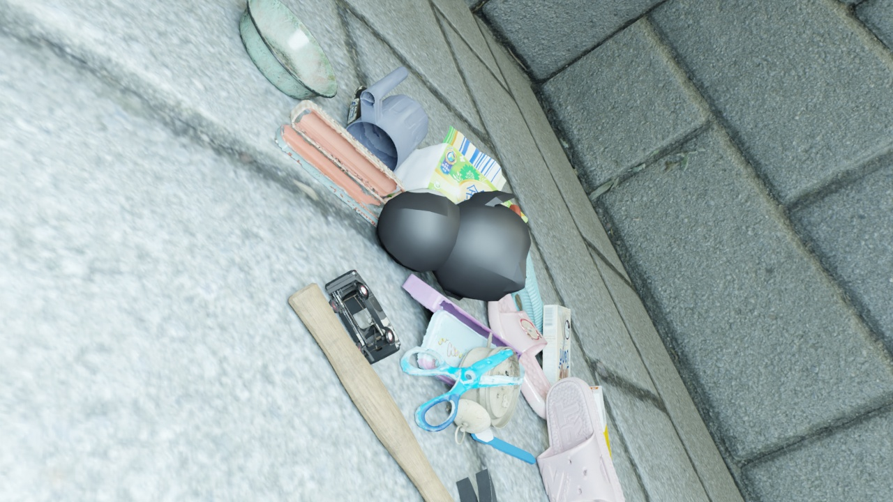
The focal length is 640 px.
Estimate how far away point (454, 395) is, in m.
0.674
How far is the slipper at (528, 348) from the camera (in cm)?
98.7
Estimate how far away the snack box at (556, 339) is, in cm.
107.0
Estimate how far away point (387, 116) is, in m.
0.809
